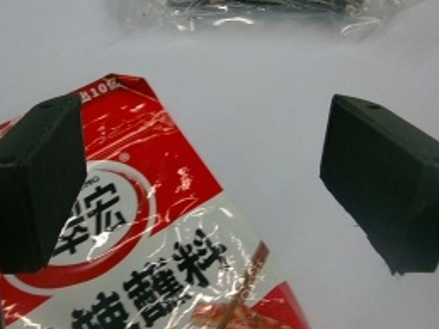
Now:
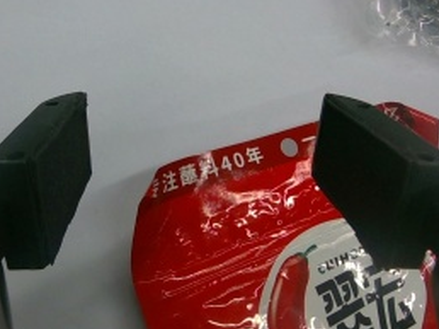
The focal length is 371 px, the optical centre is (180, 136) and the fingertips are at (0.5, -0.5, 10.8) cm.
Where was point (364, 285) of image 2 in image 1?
[86, 206]
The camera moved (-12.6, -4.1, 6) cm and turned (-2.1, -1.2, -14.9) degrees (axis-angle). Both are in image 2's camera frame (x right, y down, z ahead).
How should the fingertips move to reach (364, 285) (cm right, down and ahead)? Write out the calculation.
Match in image 1: (86, 206)
Lens distortion: small
Without the rotation = (86, 206) rotated by (2.1, 1.2, 14.9) degrees = (82, 167)
Disparity in x = 82 - 364 = -282 px
Pixels from centre = 82 - 180 = -98 px
Depth = (focal length * move right - pixels from centre * move ahead) / disparity = (371 * (-12.6) - (-98) * 6) / (-282) = (-4674.6 - (-588)) / (-282) = -4086.6 / (-282) = 14.5 cm
Right of the camera = (x - centre x) * depth / focal length = (364 - 180) * 14.5 / 371 = 7.2 cm
Down from the camera = (y - centre y) * depth / focal length = (285 - 136) * 14.5 / 371 = 5.8 cm
Offset = (right, down, depth) - fingertips = (7.2, 5.8, 14.5) - (0.5, -0.5, 10.8) = (6.7, 6.3, 3.7) cm
Is that point where the fingertips would close? no
